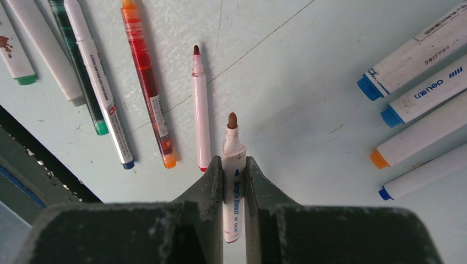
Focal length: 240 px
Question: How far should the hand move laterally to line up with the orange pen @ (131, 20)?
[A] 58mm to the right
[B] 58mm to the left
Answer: B

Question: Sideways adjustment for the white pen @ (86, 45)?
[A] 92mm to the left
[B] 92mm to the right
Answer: A

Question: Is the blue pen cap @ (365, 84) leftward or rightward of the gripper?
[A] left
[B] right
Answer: B

